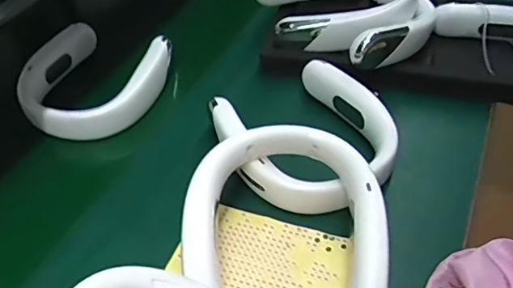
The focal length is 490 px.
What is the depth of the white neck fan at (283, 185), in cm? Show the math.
Opposite edges: (236, 171), (390, 114)
Real size ≈ 19.1 cm
Size in the image = √((390 − 236)² + (171 − 114)²) = 164 px
Distance = focal length × real size ÷ size in the image = 490 × 19.1 ÷ 164 = 57.1 cm
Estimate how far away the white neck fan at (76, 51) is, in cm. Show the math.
Opposite edges: (17, 81), (165, 81)
Real size ≈ 20.5 cm
Size in the image = 165 − 17 = 148 px
Distance = focal length × real size ÷ size in the image = 490 × 20.5 ÷ 148 = 67.9 cm
